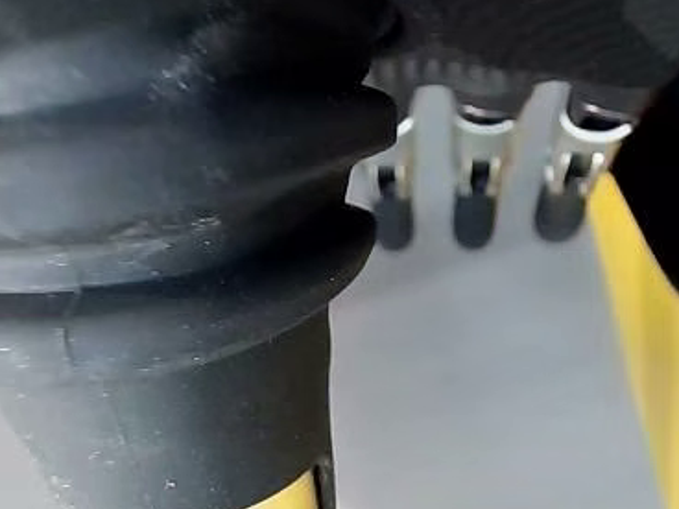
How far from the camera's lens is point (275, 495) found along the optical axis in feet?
0.25

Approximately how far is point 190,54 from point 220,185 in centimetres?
1.2

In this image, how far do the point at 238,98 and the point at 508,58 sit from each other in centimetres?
3.7

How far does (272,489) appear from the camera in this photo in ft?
0.25

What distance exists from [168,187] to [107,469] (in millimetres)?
39

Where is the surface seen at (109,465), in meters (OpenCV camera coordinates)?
(-0.028, 0.027, 0.071)

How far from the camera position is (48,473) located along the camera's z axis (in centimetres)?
7.4

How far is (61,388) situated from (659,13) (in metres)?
0.08

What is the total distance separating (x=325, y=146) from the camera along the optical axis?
2.37 inches

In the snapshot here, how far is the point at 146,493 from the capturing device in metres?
0.07

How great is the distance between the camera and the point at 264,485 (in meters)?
0.07

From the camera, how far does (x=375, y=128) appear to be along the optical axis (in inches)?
2.58

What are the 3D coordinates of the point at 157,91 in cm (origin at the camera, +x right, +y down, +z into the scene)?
(-1.6, -1.4, 5.3)

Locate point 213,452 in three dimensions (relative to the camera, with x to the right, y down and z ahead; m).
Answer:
(-0.016, 0.025, 0.070)

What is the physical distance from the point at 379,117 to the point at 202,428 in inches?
1.69

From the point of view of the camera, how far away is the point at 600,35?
2.70 inches

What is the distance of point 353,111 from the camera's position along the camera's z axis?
62mm
